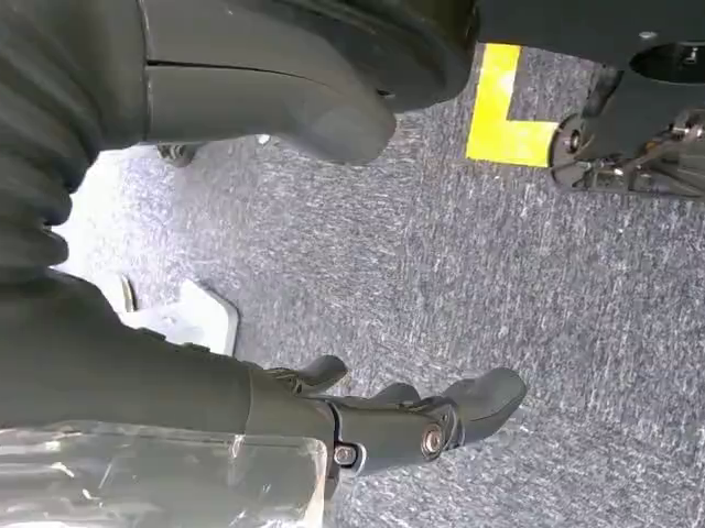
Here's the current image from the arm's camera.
The point at (310,183) is how far from the point at (681,229) (mm)? Leave out the unit.

692

Work out how far the point at (310,183) is from the camera's viewpoint. (Unit: mm) Leave out the unit.

1007

Camera distance of the point at (133,260) (mm)? Leave out the unit.

1736

The point at (327,293) vs the point at (664,330), which is nearer the lens?

point at (664,330)

In terms of depth, which comes first from the camera: the point at (413,243) or the point at (594,397)?

point at (594,397)

i need the depth for the point at (681,229)
(Unit: mm) Leave out the unit.

505

